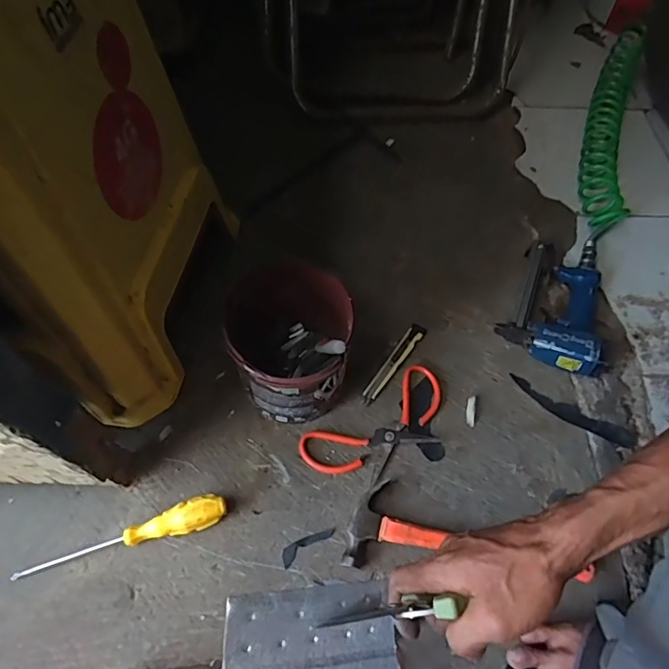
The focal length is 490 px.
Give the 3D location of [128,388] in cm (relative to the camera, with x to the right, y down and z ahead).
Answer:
(-23.7, 6.2, 57.3)

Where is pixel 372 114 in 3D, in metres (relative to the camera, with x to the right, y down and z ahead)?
(0.073, -0.423, 0.933)

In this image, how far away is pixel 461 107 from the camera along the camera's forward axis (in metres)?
0.948

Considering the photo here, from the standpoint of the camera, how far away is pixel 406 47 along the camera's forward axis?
1067 mm

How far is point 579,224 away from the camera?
31.80 inches

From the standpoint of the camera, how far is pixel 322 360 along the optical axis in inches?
24.47

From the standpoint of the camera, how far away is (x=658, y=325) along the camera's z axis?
0.715m

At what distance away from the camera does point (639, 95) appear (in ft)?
3.232

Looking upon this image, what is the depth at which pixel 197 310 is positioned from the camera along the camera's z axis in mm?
715

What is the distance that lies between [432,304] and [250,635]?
51.8 centimetres

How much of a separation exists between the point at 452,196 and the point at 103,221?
0.625m

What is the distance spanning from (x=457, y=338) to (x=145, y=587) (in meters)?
0.486

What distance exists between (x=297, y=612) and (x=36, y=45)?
0.428 meters

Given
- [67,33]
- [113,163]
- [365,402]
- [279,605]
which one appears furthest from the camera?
[365,402]

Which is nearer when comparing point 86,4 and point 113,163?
point 86,4

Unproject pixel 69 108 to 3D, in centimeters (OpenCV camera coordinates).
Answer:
(-21.0, -18.0, 38.9)

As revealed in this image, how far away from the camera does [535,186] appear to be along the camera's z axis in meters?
0.856

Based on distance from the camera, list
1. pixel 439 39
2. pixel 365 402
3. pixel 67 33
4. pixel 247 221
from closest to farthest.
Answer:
pixel 67 33 → pixel 365 402 → pixel 247 221 → pixel 439 39

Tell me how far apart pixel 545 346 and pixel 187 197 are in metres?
0.493

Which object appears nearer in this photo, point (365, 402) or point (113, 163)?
point (113, 163)

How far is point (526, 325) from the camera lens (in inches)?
26.50

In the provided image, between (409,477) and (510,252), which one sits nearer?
(409,477)

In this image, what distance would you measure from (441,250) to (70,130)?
1.850 ft
